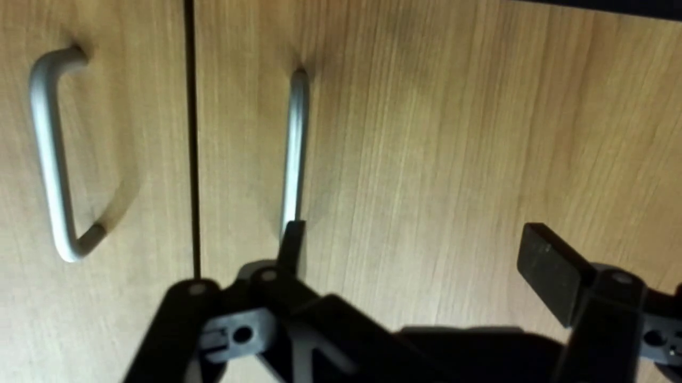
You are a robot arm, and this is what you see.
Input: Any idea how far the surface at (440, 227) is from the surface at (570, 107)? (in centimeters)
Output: They're about 10.0 cm apart.
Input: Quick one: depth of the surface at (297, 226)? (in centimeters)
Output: Roughly 14.6 cm.
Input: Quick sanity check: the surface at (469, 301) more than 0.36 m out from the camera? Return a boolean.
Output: false
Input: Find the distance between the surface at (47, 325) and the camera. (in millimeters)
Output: The depth is 244 mm.
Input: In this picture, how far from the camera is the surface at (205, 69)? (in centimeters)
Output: Looks like 19.7 cm.
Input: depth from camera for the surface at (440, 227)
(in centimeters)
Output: That's 24.2 cm.
